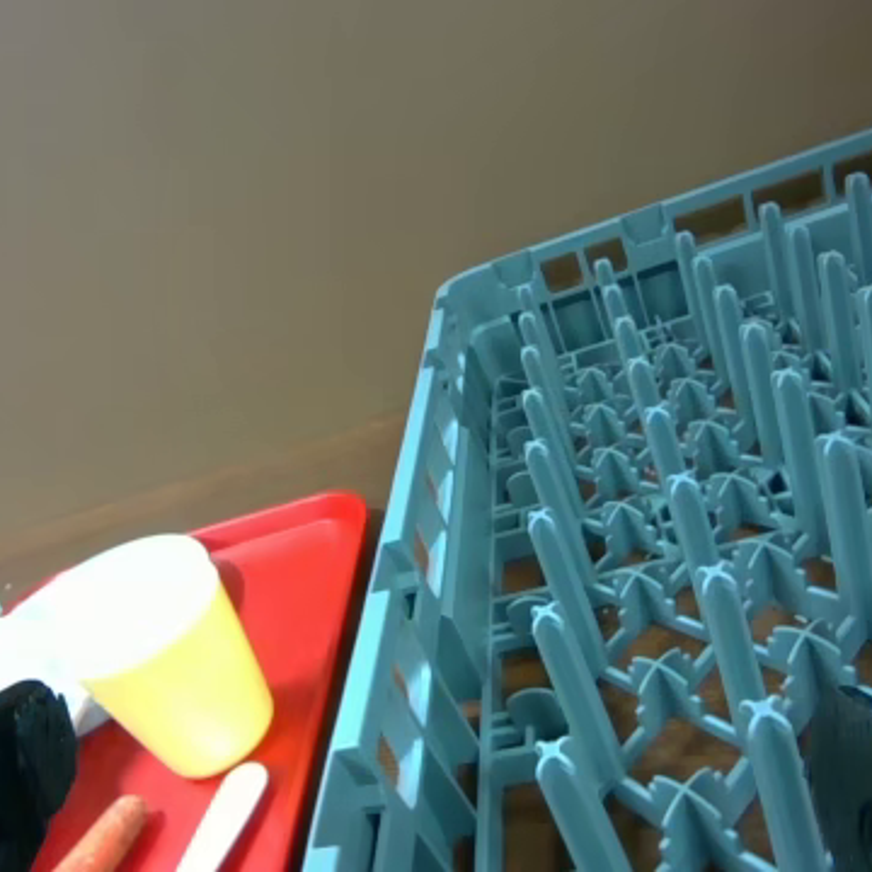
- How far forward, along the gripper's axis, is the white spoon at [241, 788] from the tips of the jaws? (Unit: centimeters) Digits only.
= 17.8
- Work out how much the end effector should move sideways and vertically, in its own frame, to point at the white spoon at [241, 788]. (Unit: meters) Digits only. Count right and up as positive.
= (-0.087, -0.216)
